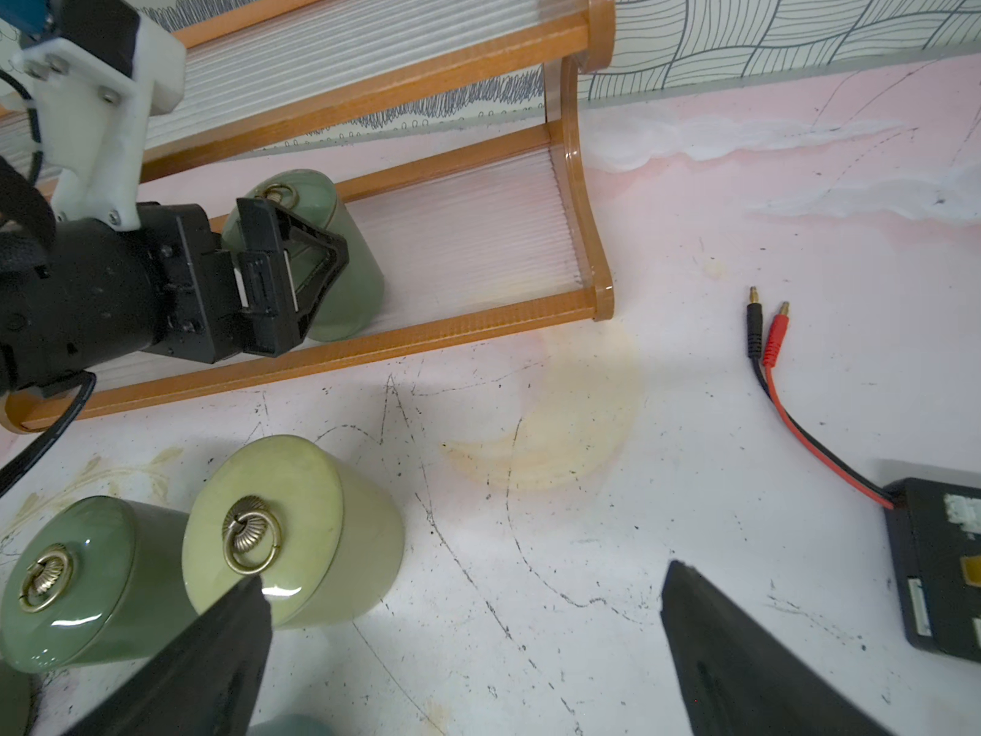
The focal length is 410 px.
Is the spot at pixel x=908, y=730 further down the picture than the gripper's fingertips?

Yes.

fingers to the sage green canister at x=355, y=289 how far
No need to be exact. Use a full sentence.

From the end effector fingertips to the sage green canister at x=355, y=289 it is 9 inches.

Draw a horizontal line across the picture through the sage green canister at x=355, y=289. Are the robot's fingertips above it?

No.

